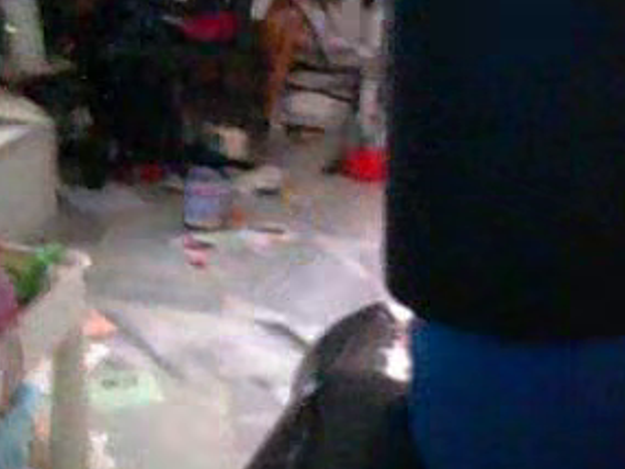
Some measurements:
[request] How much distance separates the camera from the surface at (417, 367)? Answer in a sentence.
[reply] It's roughly 6.6 centimeters from the lens.
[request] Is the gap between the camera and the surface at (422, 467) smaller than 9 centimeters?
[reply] yes
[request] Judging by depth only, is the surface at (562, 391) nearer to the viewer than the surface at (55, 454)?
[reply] yes
